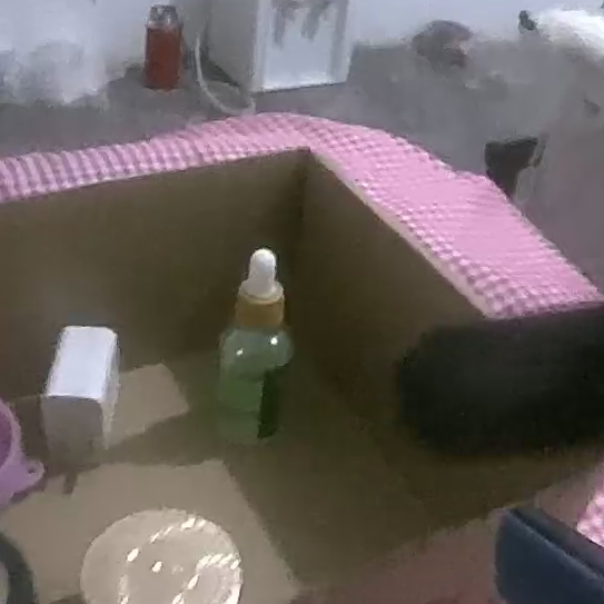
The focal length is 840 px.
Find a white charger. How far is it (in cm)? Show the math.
Location: (87, 363)
Endpoints: (71, 466), (87, 326)
Apparent span = √((87 - 71)² + (466 - 326)²) = 141 px
Actual span ≈ 6.1 cm
Depth = focal length × actual span / apparent span = 840 × 6.1 / 141 = 36.3 cm
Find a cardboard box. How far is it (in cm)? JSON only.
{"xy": [365, 538], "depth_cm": 33.7}
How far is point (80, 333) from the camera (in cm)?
36.5
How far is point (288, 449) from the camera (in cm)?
37.5
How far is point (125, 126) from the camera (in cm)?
159.6
